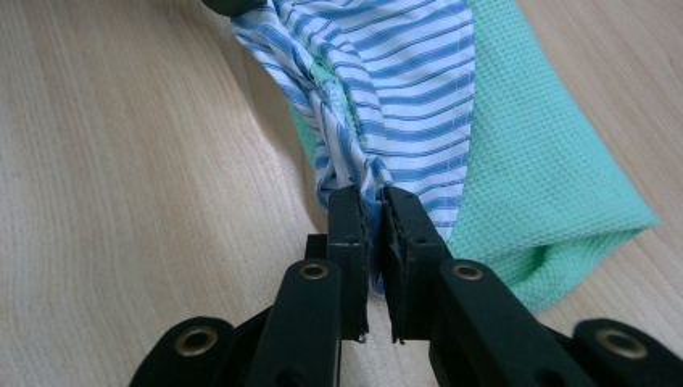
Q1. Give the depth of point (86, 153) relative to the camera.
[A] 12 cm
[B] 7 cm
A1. A

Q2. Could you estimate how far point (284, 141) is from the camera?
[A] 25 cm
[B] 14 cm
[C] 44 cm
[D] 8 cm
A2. B

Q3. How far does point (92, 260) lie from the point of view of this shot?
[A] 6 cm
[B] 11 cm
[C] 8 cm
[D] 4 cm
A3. B

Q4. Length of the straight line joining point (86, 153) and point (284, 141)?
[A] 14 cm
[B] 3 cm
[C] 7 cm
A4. C

